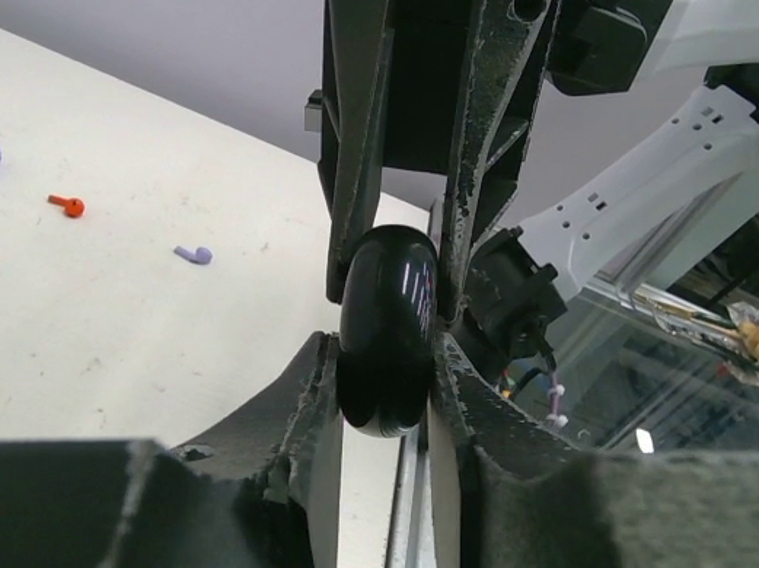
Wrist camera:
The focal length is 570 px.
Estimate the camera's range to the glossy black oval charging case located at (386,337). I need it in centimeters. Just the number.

11.4

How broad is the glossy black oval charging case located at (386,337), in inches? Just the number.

0.8

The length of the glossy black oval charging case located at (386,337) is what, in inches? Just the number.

1.9

